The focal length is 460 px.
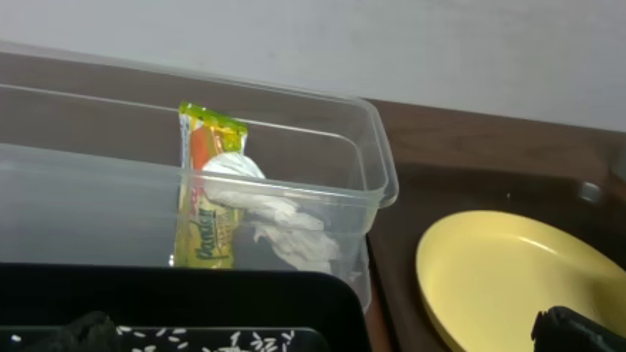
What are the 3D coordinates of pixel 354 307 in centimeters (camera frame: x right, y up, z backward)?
(2.4, -7.6, -26.7)

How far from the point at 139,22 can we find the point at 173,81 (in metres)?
0.248

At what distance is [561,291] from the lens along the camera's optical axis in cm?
35.5

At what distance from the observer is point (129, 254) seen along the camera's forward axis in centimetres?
29.0

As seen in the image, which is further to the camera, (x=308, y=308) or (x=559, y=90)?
(x=559, y=90)

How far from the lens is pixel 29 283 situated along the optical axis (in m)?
0.250

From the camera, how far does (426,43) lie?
58.4 centimetres

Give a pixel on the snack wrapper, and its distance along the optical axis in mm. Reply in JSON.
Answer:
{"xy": [203, 185], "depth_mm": 247}

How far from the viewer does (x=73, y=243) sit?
28.5 cm

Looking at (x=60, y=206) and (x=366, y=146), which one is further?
(x=366, y=146)

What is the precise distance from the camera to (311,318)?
284mm

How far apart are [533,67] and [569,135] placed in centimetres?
11.1

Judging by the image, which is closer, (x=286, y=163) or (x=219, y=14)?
(x=286, y=163)

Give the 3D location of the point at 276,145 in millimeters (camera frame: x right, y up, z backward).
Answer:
(-29, 25, -373)

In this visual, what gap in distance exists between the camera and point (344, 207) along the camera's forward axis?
258 millimetres

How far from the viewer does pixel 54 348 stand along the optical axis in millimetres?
75

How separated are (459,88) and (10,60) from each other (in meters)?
0.509

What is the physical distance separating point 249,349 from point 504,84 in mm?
517
